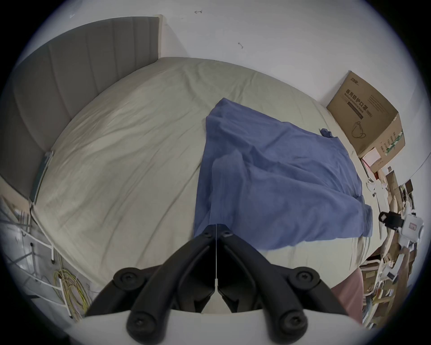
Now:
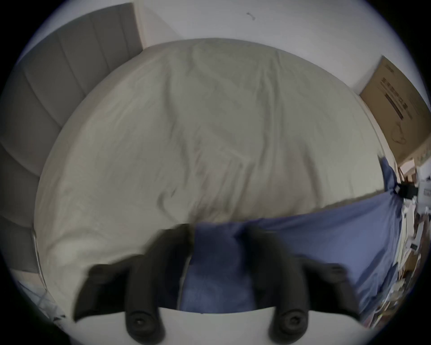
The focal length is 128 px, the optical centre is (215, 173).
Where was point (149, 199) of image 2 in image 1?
[183, 114]
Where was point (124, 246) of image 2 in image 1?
[167, 126]
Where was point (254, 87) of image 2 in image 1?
[229, 90]
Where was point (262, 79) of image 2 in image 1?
[235, 88]
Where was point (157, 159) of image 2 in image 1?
[187, 105]
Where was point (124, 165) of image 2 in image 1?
[171, 105]
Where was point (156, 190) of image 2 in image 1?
[186, 112]
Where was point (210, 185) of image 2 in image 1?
[207, 113]
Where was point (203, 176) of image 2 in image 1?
[205, 110]
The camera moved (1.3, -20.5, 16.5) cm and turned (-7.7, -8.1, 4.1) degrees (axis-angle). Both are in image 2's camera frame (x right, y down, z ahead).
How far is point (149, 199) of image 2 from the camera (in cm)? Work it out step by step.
Match in image 1: (183, 114)
Lens distortion: too large to triangulate
Estimated depth ≈ 11.2 cm
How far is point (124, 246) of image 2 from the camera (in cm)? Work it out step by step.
Match in image 1: (167, 126)
Lens distortion: too large to triangulate
Estimated depth ≈ 9.2 cm
